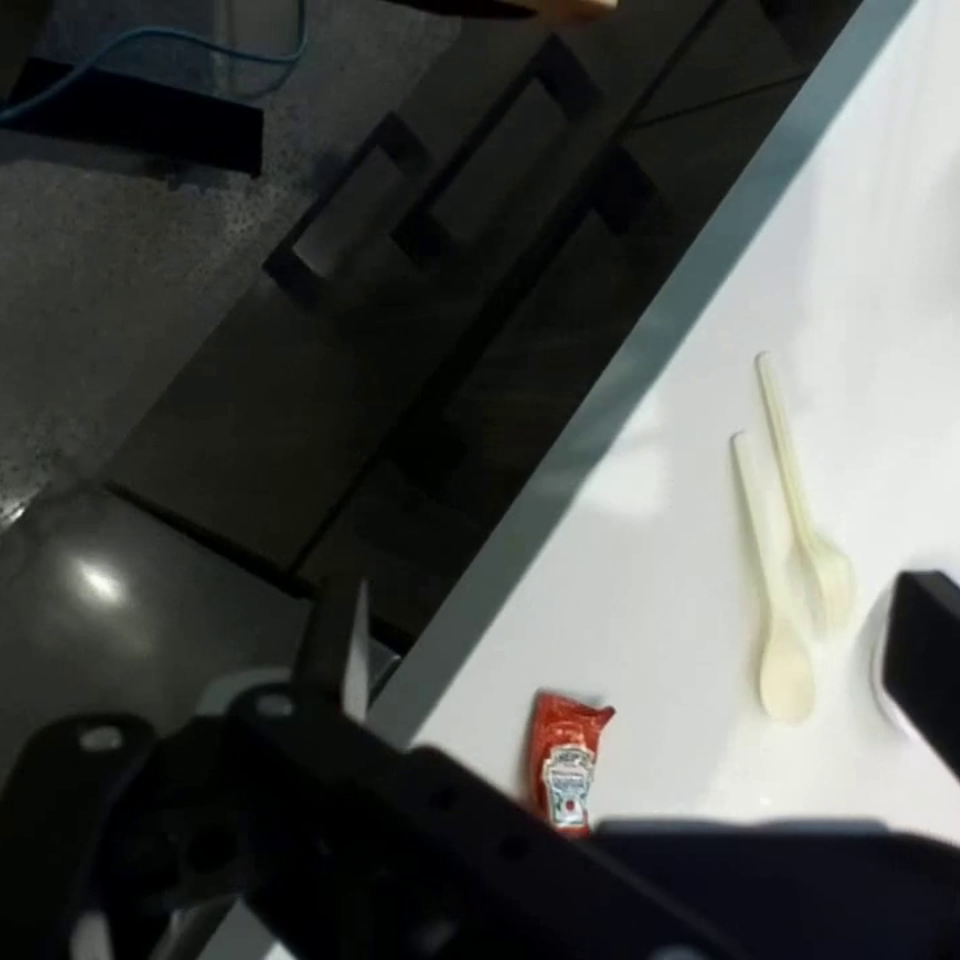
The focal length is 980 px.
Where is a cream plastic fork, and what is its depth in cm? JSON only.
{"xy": [799, 495], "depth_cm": 46.4}
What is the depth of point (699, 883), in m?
0.09
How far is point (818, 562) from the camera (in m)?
0.47
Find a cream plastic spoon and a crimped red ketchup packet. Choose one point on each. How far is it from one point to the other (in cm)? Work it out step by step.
Cream plastic spoon: at (786, 679), depth ≈ 47.3 cm
Crimped red ketchup packet: at (567, 760), depth ≈ 40.6 cm
Gap in the image plane ≈ 11.6 cm
Depth gap = 47.3 - 40.6 = 6.7 cm
Total distance = √(gap in the image plane² + depth gap²) = √(11.6² + 6.7²) = 13.4 cm
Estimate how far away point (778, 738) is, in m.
0.48
